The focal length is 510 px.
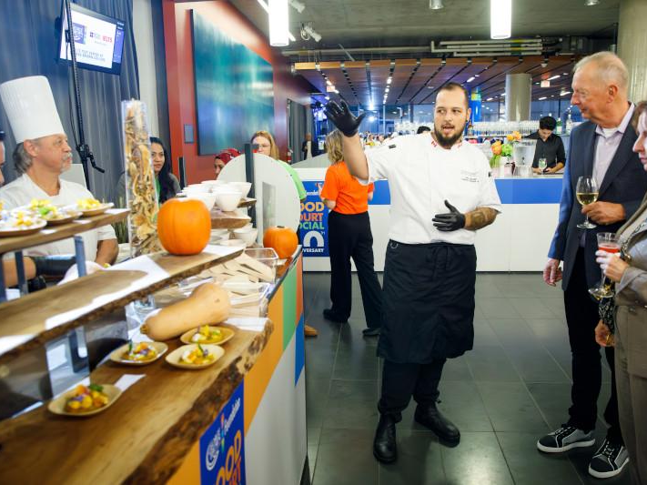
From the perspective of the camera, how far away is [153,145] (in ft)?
13.2

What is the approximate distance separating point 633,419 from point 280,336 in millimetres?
1327

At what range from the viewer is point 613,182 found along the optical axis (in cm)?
240

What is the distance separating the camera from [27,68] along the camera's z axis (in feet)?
13.5

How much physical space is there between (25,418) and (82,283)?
0.28 m

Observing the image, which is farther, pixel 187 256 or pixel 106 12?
pixel 106 12

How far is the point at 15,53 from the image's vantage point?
3.99 metres

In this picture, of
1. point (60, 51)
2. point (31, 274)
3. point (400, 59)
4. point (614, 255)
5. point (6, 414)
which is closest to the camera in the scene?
point (6, 414)

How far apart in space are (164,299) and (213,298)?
273mm

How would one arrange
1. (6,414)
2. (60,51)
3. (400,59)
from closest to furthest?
(6,414) < (60,51) < (400,59)

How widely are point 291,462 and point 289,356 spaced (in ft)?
1.46

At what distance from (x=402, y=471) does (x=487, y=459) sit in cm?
45

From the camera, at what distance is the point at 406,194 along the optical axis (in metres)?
2.55

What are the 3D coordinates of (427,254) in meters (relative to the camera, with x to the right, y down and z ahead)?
(0.51, 0.06, 2.53)

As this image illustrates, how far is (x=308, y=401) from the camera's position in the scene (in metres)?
3.27

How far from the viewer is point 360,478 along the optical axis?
2.49 m

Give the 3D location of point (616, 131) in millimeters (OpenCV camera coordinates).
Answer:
(1370, -519, 2390)

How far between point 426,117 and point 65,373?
44.8 meters

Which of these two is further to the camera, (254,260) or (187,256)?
(254,260)

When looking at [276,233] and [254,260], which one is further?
[276,233]

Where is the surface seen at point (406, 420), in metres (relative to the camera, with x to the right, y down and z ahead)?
(0.48, 1.04, 3.00)

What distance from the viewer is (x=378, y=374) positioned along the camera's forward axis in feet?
11.9

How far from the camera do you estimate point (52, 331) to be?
840 mm
